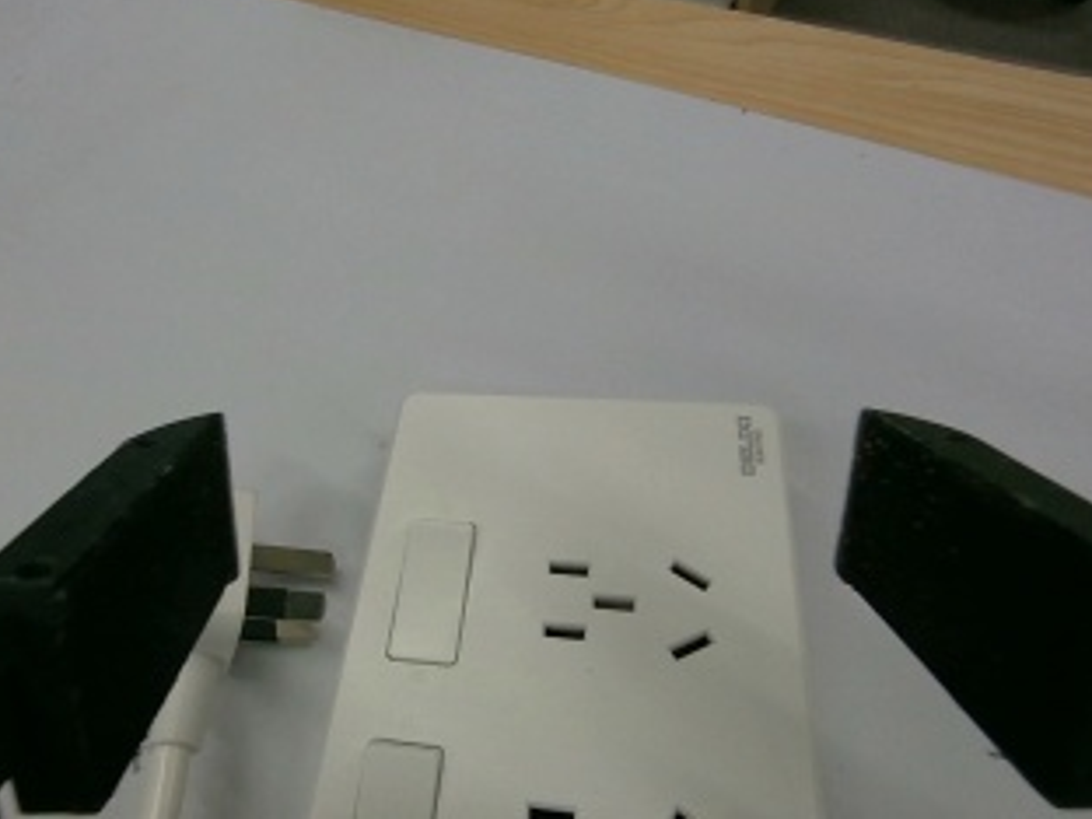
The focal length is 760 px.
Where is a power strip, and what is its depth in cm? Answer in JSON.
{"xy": [572, 684], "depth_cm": 13.8}
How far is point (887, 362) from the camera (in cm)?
19.8
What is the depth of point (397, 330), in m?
0.226
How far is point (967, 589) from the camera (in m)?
0.082
